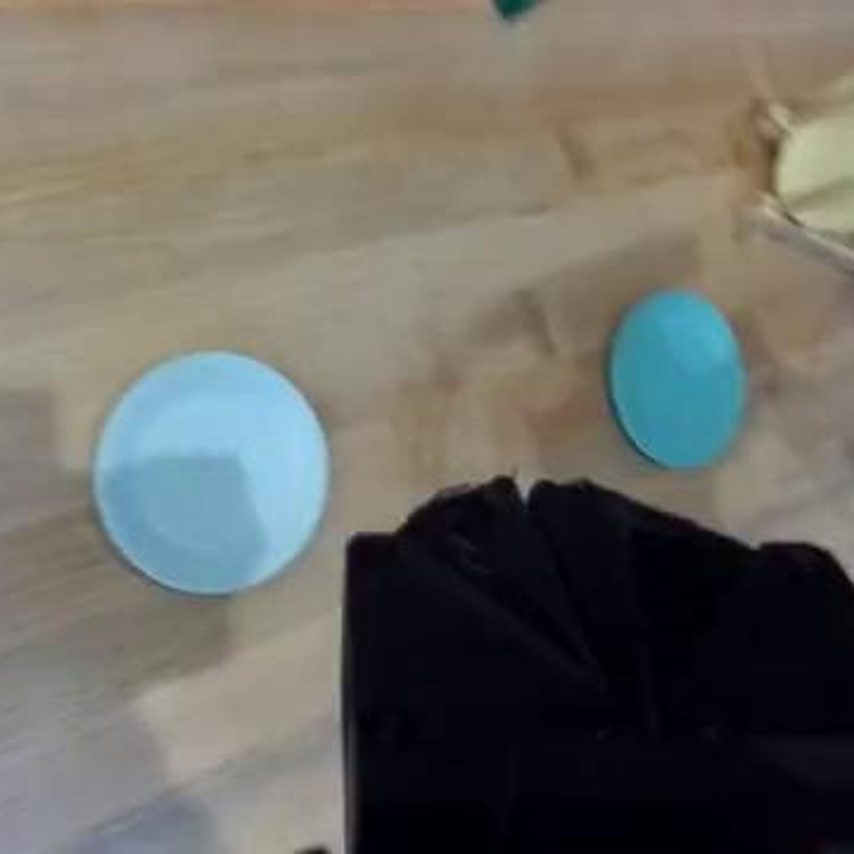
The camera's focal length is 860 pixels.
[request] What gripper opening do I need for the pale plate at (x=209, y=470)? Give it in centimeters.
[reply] 12 cm
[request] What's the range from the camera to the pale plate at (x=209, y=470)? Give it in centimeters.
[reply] 41 cm
